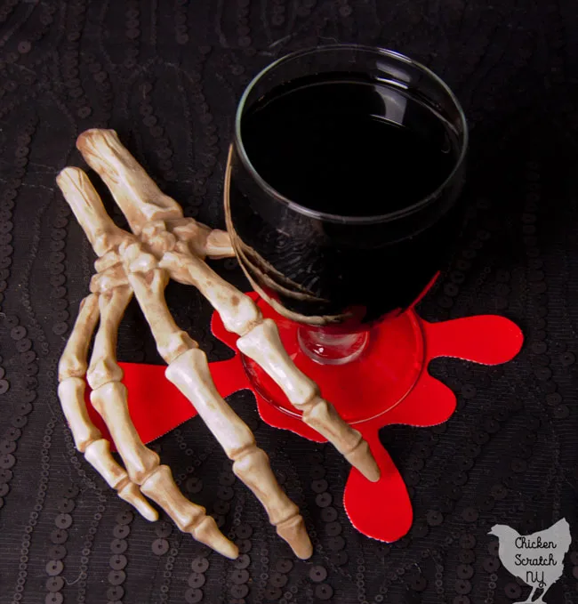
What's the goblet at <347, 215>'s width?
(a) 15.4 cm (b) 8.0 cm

b

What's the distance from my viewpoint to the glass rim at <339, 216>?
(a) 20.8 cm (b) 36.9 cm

b

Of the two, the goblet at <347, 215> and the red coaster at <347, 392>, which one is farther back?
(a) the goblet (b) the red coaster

b

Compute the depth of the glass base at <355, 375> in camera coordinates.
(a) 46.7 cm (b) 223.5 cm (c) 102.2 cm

a

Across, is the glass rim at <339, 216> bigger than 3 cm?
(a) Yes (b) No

a

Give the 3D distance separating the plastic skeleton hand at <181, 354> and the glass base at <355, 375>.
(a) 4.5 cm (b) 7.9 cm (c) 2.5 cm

b

